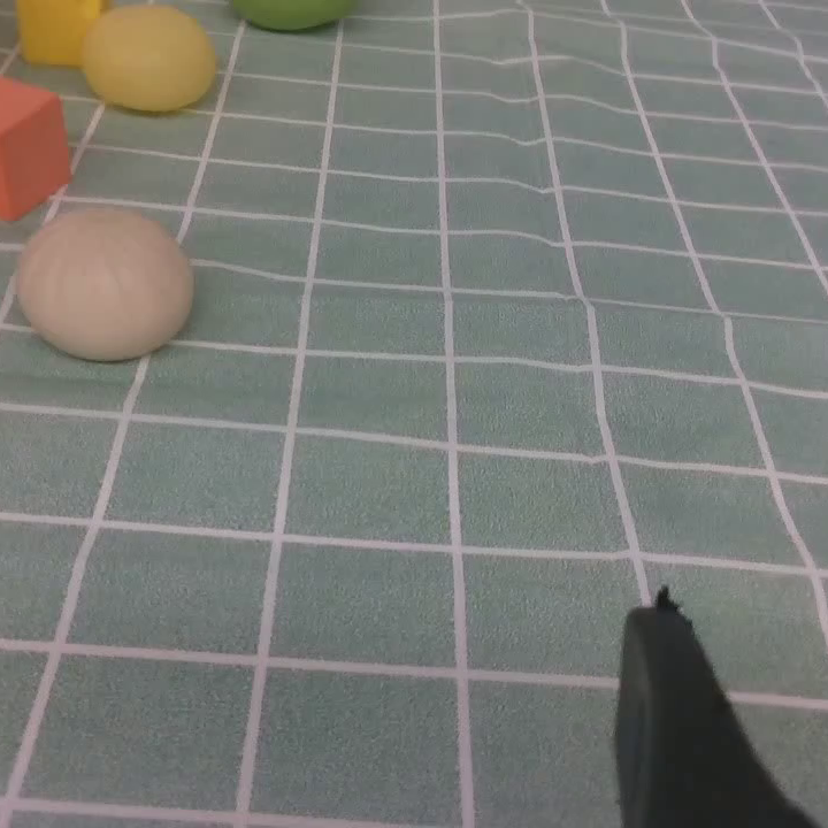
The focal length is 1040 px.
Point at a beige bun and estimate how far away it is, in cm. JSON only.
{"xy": [106, 285], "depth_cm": 30.5}
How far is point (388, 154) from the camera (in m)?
0.431
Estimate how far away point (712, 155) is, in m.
0.413
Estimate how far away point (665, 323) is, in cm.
33.4
